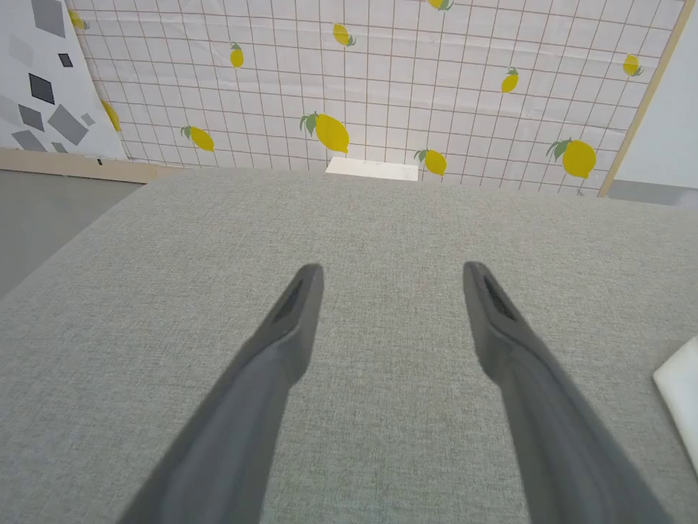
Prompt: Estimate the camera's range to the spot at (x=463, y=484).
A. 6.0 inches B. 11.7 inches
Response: A

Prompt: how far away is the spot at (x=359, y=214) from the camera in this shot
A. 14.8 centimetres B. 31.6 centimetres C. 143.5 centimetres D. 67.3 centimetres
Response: B

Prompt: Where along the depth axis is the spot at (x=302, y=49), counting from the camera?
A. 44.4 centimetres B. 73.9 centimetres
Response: B

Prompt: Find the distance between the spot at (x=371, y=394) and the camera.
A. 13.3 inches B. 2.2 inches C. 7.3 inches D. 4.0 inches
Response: C

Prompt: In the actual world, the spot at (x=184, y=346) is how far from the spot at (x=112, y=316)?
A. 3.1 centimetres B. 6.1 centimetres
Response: B

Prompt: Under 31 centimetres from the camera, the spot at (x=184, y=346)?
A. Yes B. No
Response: A

